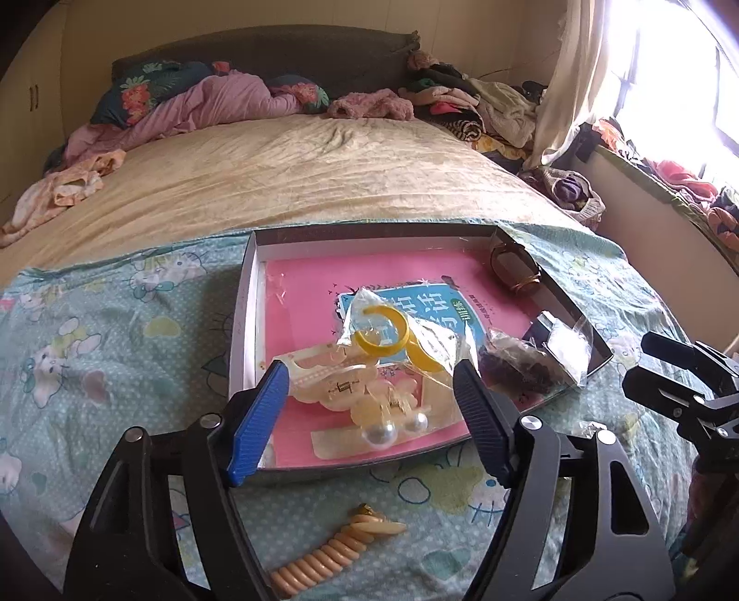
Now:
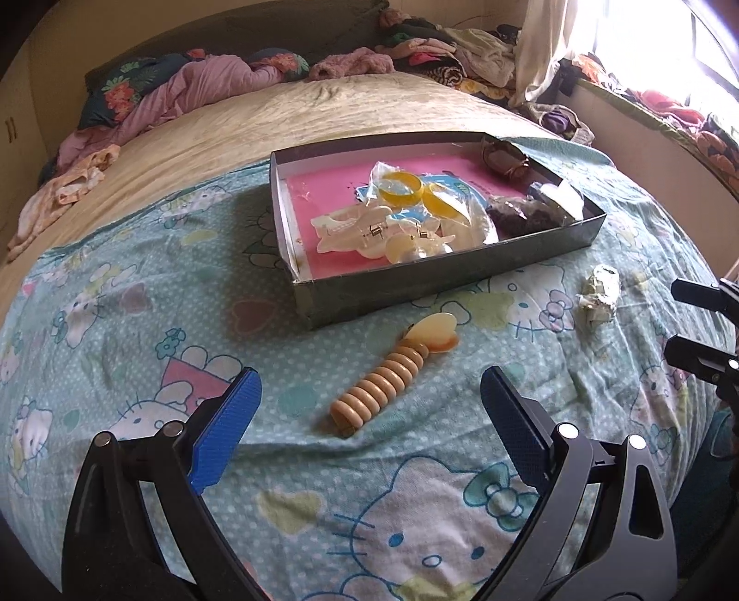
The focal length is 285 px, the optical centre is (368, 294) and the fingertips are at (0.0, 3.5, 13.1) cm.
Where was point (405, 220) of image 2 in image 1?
[381, 367]
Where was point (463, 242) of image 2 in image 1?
[438, 415]
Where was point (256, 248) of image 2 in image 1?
[216, 365]
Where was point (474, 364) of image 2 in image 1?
[418, 553]
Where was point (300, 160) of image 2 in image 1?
[284, 243]
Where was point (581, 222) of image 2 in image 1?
[581, 381]
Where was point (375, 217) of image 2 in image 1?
[344, 376]
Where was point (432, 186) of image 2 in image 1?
[419, 327]
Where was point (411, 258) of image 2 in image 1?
[376, 433]
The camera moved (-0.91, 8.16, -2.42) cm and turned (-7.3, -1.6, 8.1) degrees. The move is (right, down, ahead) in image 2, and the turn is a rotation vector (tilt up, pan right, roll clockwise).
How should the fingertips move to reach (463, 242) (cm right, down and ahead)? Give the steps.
Match in image 1: (438, 415)
Lens distortion: too large to triangulate
Depth by eye ≈ 19.5 cm
Right of the camera ≈ 6.8 cm
Down from the camera ≈ -3.7 cm
From the fingertips = (right, down, depth) - fingertips = (6.8, -3.7, 19.5) - (0.0, 3.5, 13.1) = (6.8, -7.2, 6.4) cm
Would closing now pinch that exact spot? no
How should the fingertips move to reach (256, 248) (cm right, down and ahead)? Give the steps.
Match in image 1: (216, 365)
Lens distortion: too large to triangulate
Depth by eye ≈ 21.9 cm
Right of the camera ≈ -9.2 cm
Down from the camera ≈ -3.8 cm
From the fingertips = (right, down, depth) - fingertips = (-9.2, -3.8, 21.9) - (0.0, 3.5, 13.1) = (-9.2, -7.3, 8.8) cm
Would closing now pinch that exact spot? no
